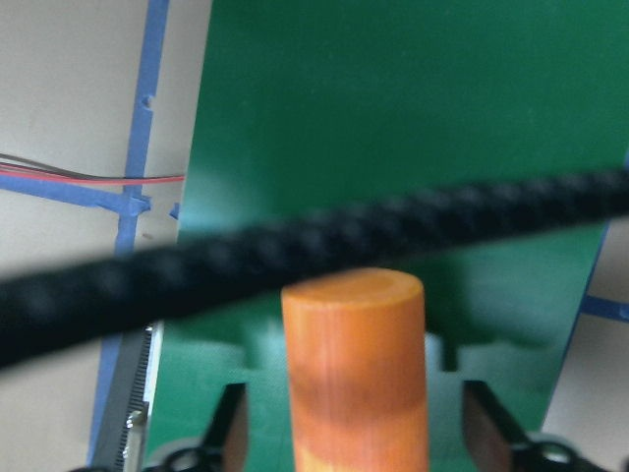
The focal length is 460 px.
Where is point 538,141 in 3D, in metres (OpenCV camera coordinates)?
(0.078, -0.034, 0.160)

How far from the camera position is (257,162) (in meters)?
0.163

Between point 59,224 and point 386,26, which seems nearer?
point 386,26

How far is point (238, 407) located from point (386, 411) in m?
0.050

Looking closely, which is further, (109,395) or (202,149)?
(109,395)

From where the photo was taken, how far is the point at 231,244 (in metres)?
0.163

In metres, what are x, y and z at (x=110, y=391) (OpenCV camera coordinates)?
(-0.115, 0.086, 0.253)

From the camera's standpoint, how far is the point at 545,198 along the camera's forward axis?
0.536 ft

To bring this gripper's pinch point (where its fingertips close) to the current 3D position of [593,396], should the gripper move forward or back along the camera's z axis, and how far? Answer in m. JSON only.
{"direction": "forward", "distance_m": 0.089}

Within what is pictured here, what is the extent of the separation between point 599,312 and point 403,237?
0.146 m

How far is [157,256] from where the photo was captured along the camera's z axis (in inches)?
6.24

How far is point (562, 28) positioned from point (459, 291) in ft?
0.318

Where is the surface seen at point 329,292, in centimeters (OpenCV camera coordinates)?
(0.4, 1.6, 13.7)

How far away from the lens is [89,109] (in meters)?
0.230

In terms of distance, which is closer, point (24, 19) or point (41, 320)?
point (41, 320)

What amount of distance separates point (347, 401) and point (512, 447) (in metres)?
0.047

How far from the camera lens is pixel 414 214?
0.536ft

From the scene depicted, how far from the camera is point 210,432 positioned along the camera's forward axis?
0.449ft

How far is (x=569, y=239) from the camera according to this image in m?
0.165

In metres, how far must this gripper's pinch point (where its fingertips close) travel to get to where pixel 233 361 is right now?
0.049

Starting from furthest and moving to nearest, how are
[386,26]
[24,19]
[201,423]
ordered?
[24,19], [386,26], [201,423]

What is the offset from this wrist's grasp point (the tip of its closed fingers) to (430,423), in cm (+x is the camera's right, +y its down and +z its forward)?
(3.2, 1.5, 1.9)

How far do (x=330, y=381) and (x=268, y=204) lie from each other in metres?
0.067

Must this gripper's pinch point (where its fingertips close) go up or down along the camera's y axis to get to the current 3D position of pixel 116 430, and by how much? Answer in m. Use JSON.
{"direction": "down", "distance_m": 0.051}

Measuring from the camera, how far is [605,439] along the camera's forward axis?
253 mm

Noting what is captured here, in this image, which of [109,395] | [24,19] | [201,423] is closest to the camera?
[201,423]
